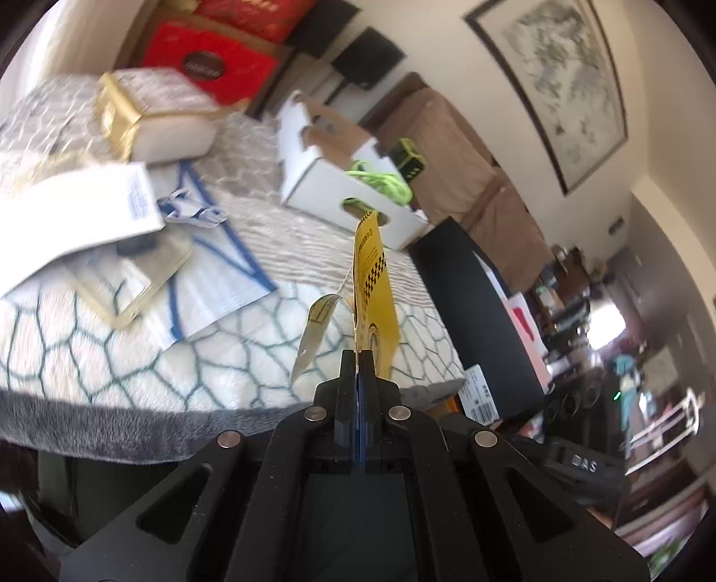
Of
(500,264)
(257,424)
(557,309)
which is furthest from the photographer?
(557,309)

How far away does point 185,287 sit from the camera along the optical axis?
146mm

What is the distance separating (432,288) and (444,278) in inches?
0.99

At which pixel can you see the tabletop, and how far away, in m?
[134,358], 0.103 m

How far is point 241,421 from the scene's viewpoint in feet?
0.411

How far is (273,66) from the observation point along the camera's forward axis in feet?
1.599

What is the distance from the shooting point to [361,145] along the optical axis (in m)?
0.482

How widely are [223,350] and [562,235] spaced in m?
3.064

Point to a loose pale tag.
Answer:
(313, 331)

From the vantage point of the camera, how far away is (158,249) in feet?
0.472

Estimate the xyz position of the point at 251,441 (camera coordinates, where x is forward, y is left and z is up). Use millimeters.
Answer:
(68, 30, -44)

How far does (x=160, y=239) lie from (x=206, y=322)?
67mm

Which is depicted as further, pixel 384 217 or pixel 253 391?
pixel 384 217

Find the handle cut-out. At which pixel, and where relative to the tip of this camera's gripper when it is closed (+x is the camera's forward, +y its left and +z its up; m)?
(355, 205), offset (0.161, 0.000, 0.125)

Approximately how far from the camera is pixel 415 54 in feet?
2.805

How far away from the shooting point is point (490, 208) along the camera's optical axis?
1341 millimetres

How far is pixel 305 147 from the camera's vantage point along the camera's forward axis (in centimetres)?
25.7

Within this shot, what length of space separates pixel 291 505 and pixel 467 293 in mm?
388

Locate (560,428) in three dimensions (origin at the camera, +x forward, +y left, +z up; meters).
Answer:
(0.163, -0.173, -0.118)

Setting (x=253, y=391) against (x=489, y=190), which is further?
(x=489, y=190)
